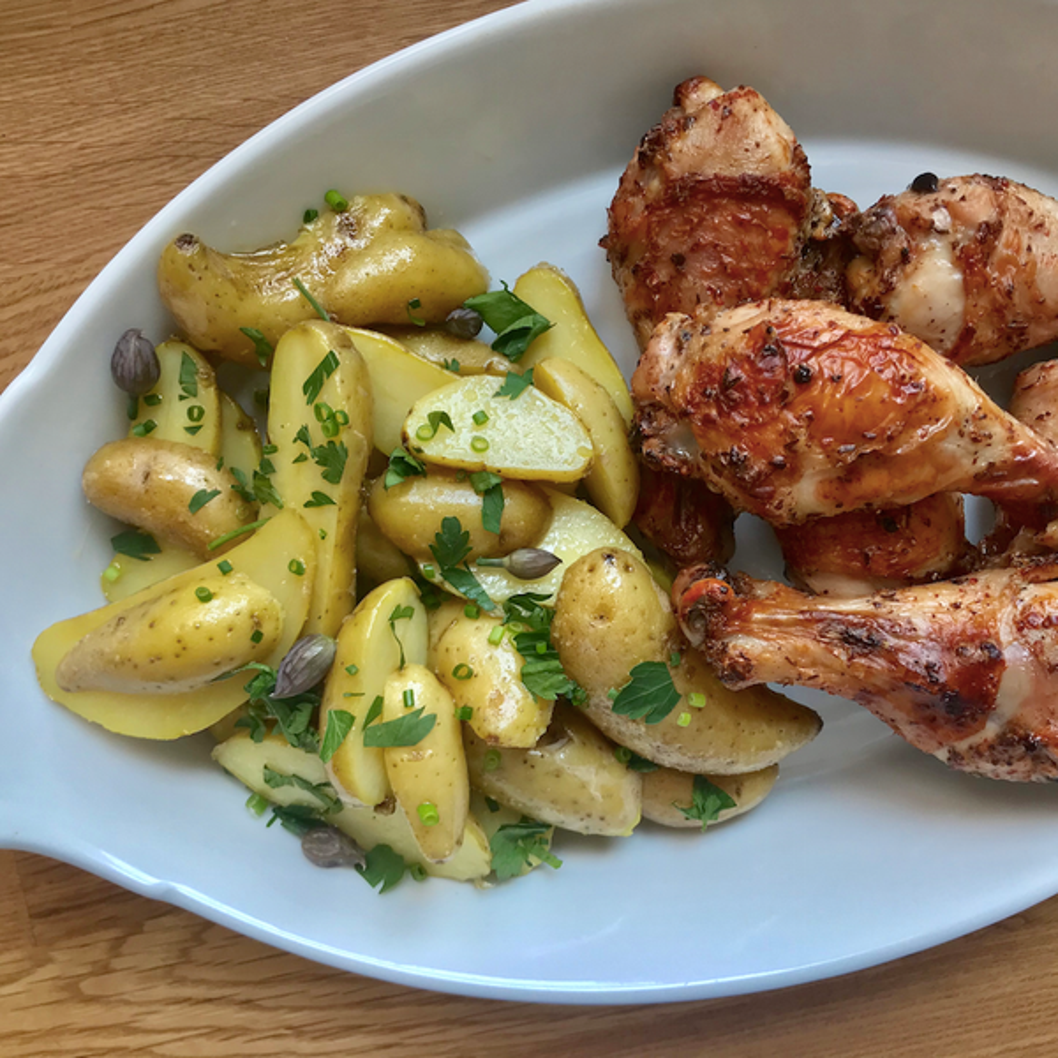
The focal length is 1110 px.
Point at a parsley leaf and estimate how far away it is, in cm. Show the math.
Pixel: (508, 321)
Edge pixels: (478, 295), (533, 341)
Size in pixels = √((533 - 478)² + (341 - 295)²) = 72 px
Actual size ≈ 1.8 cm
Depth = focal length · actual size / size in pixels = 1110 · 1.8 / 72 = 27.8 cm
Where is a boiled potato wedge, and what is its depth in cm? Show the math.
Pixel: (328, 268)
Edge pixels: (163, 300), (473, 254)
Size in pixels = √((473 - 163)² + (300 - 254)²) = 313 px
Actual size ≈ 7.8 cm
Depth = focal length · actual size / size in pixels = 1110 · 7.8 / 313 = 27.7 cm
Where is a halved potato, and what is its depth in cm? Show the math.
Pixel: (321, 455)
Edge pixels: (311, 321), (332, 635)
Size in pixels = √((332 - 311)² + (635 - 321)²) = 315 px
Actual size ≈ 7.3 cm
Depth = focal length · actual size / size in pixels = 1110 · 7.3 / 315 = 25.7 cm
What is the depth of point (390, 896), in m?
0.28
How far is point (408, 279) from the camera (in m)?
0.27
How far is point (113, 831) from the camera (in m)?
0.27
